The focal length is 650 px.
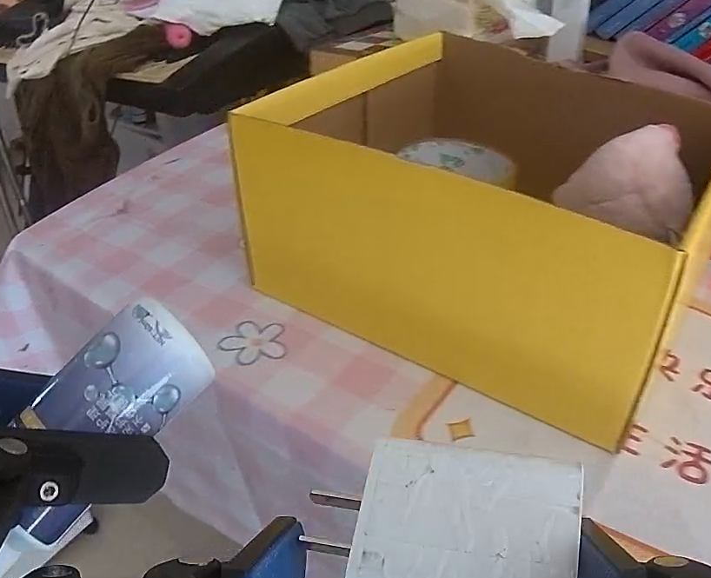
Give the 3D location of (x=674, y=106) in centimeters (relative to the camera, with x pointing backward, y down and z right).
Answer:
(-37.8, -12.6, 20.3)

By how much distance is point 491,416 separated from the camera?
12.27 inches

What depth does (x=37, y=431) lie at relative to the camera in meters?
0.140

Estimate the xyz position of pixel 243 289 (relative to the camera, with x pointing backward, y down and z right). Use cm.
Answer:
(-40.5, 0.0, -7.0)

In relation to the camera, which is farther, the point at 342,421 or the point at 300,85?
the point at 300,85

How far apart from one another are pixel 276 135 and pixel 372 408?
14.5 centimetres

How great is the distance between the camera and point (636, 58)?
1.996 ft

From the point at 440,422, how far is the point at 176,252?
0.232 metres

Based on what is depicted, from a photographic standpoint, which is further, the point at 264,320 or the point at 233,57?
the point at 233,57

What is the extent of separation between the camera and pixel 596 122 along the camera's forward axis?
42.0 cm

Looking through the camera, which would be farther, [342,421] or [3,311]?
[3,311]

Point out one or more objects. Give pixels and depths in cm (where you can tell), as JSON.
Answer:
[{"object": "tape roll", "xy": [456, 156]}, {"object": "white charger", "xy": [465, 551], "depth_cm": 11.9}, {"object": "pink plush", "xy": [630, 191], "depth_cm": 34.4}]

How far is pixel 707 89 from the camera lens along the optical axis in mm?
568

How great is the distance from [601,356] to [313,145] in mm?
166

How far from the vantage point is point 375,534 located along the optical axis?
0.124 meters

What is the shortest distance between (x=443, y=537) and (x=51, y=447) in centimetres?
9.3

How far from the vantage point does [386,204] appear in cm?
29.7

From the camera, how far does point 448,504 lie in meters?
0.126
